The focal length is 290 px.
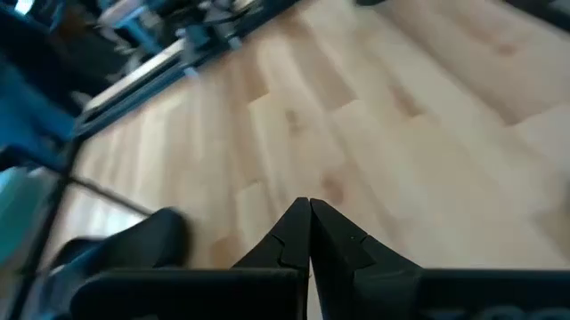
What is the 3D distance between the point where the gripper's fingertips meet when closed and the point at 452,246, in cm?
16.0

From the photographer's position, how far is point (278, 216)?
0.300 metres

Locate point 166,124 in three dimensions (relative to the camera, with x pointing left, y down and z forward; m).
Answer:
(0.216, -0.068, 0.516)

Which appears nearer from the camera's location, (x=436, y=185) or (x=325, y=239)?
(x=325, y=239)

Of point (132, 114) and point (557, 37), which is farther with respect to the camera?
point (132, 114)

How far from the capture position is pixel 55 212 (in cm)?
53.4

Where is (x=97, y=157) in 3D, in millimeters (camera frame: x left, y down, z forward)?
(385, -10, 580)

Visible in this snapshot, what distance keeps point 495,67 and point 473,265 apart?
0.640 ft

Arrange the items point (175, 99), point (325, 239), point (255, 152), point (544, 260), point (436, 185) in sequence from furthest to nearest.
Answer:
point (175, 99)
point (255, 152)
point (436, 185)
point (544, 260)
point (325, 239)

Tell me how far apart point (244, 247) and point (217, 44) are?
423 millimetres

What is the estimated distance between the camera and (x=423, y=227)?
0.230 m

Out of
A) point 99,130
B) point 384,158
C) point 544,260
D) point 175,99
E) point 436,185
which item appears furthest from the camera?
point 99,130

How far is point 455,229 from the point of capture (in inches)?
8.60

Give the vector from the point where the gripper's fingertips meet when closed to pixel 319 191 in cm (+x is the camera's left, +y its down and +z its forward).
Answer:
(-2.2, 1.0, 18.4)

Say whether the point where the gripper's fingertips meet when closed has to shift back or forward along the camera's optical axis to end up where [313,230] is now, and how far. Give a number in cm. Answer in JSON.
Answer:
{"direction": "back", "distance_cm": 2.5}

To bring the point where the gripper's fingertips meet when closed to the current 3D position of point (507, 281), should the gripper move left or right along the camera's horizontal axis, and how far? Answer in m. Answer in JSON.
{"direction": "right", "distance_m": 0.017}

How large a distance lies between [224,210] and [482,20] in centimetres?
36.1

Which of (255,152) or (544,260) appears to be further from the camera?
(255,152)

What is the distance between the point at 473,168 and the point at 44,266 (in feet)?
1.947

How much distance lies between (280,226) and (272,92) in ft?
1.196

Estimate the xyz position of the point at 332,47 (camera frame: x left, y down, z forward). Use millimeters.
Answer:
(-66, -167, 415)

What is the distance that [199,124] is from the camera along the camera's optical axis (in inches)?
18.33

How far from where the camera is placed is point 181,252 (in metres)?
0.323

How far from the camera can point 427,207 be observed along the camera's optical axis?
0.776ft

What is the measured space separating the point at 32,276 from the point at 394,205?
529 mm

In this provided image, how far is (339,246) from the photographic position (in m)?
0.068

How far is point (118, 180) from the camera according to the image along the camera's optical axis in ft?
1.604
